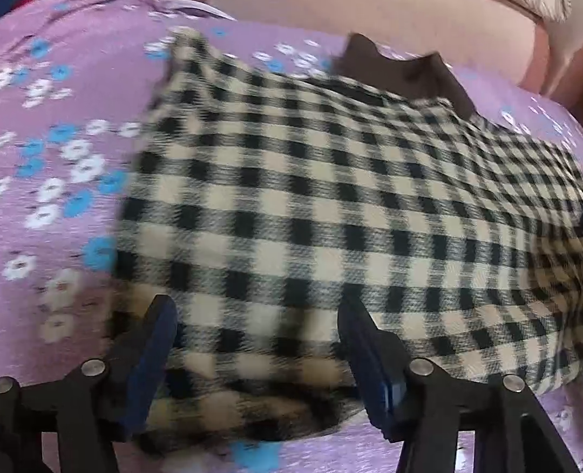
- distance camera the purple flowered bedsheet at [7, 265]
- around 0.143 meters
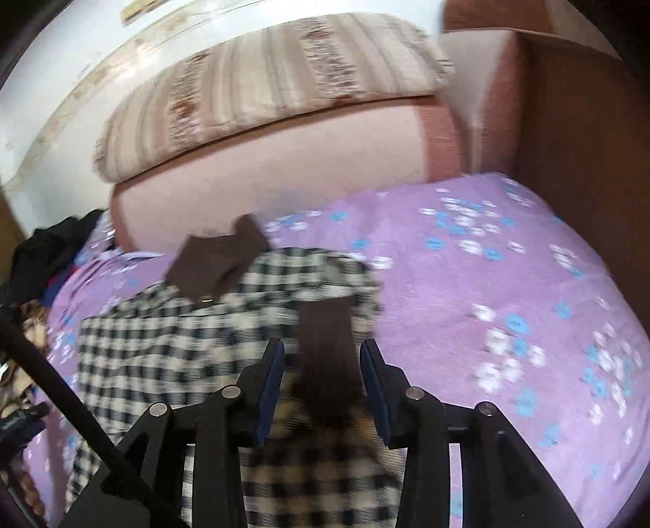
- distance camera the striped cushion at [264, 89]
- around 0.300 meters
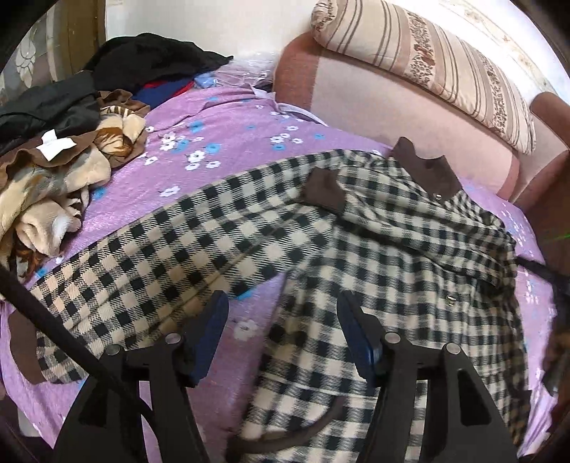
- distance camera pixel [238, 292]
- around 0.174 meters
